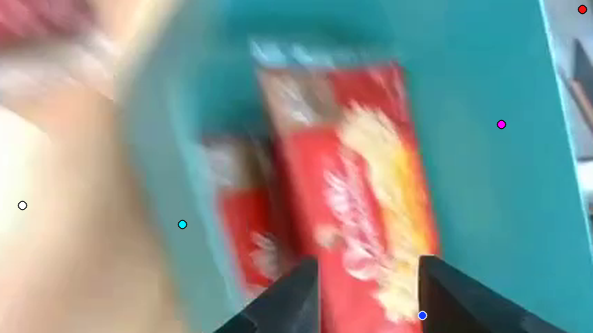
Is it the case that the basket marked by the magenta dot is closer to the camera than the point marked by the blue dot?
no
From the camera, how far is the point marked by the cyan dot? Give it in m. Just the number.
0.159
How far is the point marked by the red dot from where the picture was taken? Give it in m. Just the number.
2.915
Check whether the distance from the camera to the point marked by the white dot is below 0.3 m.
yes
